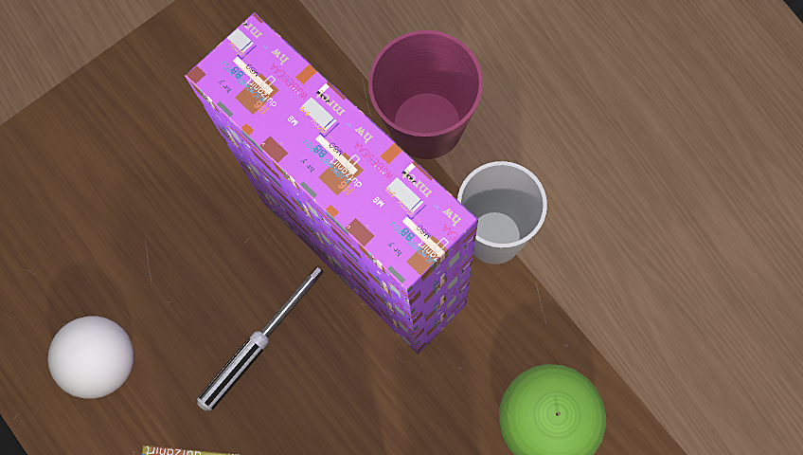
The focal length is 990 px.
Prompt: Distance of the cup at x=425, y=91 from the lens, in centimetres?
Response: 88.2 centimeters

Prompt: Depth comparison between the box at x=340, y=181 and the spot at x=446, y=305: which is farther?
Response: The spot at x=446, y=305

Prompt: Tell me which of the spot at x=399, y=159 and the spot at x=129, y=366 sits nearer to the lens.
Response: The spot at x=399, y=159

